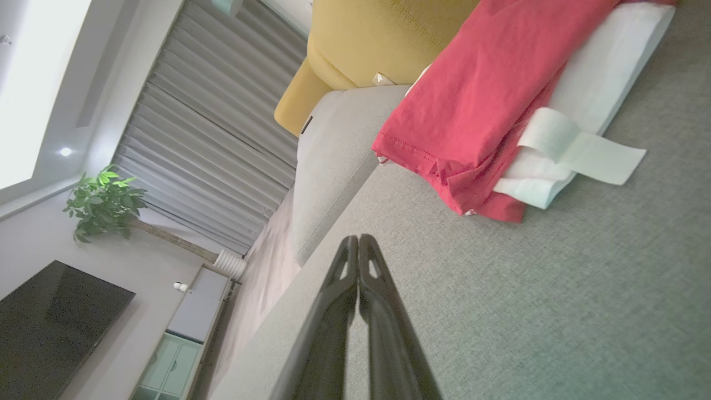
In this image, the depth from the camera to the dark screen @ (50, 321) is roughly 6.3 feet.
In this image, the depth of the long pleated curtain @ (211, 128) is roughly 11.2 feet.
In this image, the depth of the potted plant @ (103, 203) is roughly 8.9 feet.
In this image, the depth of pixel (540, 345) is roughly 0.4 feet.
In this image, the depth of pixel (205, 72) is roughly 10.4 feet.
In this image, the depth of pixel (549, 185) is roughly 0.5 feet.
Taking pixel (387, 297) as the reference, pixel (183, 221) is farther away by 12.4 feet.
